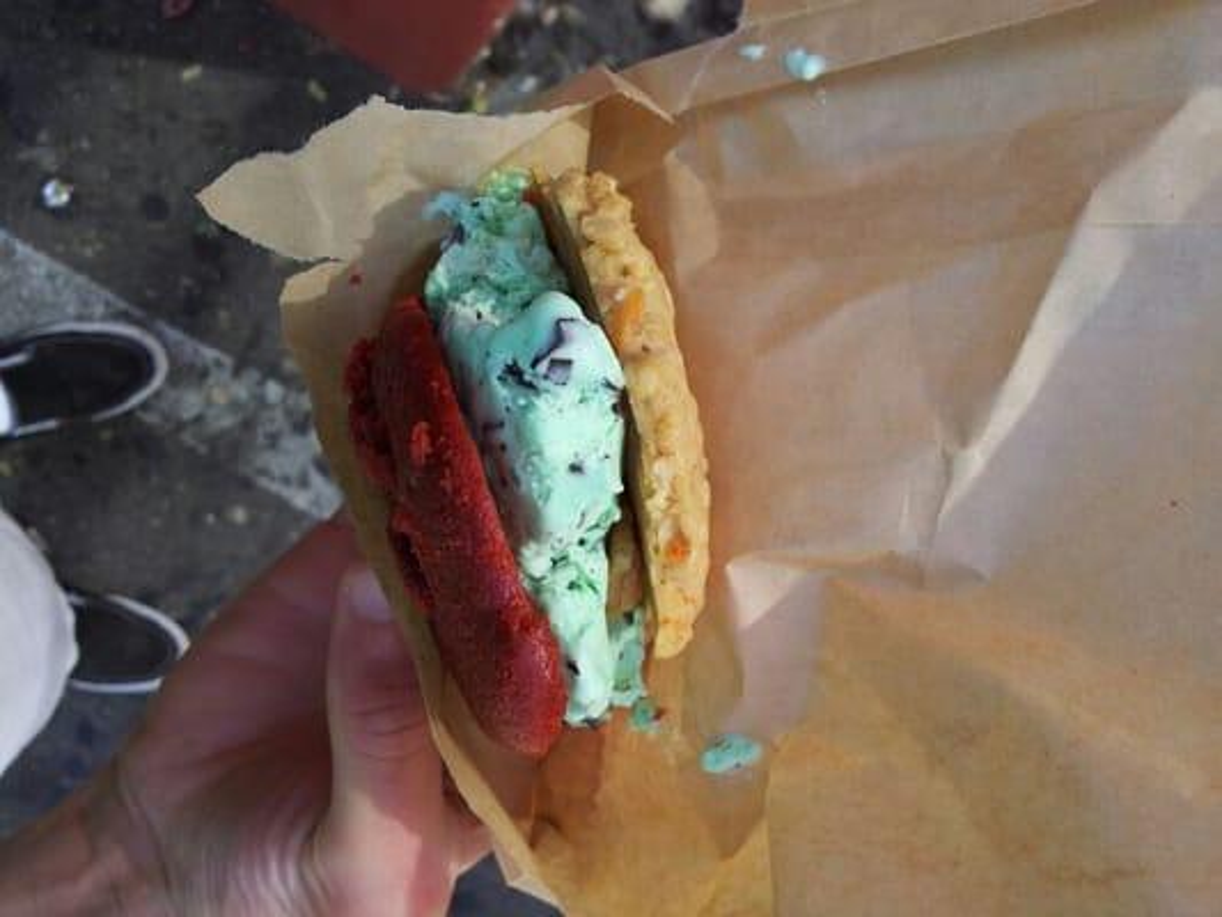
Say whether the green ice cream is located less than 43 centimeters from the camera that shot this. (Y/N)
Y.
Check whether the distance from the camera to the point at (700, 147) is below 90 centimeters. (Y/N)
Y.
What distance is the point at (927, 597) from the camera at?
Around 34.5 centimeters.
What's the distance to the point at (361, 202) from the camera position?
Around 35.9 centimeters.
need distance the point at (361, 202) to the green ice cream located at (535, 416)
Around 5.1 centimeters.
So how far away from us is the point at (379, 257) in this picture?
Around 36.6 centimeters.
